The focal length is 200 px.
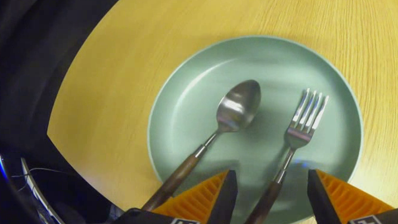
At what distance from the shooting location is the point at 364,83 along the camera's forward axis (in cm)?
14.7

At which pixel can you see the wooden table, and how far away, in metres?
(256, 2), 0.241 metres

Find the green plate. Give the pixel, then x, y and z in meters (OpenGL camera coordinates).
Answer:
[185,97], at (-0.015, 0.018, -0.216)

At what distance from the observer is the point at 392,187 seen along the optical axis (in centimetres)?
10.5

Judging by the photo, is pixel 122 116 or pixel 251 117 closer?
pixel 251 117

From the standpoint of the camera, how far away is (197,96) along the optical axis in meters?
0.212

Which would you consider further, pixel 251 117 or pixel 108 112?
pixel 108 112

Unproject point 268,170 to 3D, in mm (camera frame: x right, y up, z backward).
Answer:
(60, -62, -163)

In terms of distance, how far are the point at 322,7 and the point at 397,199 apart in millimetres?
299

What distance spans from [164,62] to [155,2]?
7.92 inches

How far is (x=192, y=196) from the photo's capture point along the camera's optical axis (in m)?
0.117

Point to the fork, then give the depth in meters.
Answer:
(282, 162), 0.160 meters

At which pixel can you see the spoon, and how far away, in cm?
[224,126], 18.5 cm

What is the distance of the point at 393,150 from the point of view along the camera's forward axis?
116mm

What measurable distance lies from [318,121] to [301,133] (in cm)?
2.1

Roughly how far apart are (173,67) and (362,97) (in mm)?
231

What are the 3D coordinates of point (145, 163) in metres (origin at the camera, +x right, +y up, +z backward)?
(-0.069, -0.068, -0.224)

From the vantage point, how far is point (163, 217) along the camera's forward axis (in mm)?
85

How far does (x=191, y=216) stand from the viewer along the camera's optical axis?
0.307 ft

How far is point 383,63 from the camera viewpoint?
0.463ft

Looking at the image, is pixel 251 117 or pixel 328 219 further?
pixel 251 117
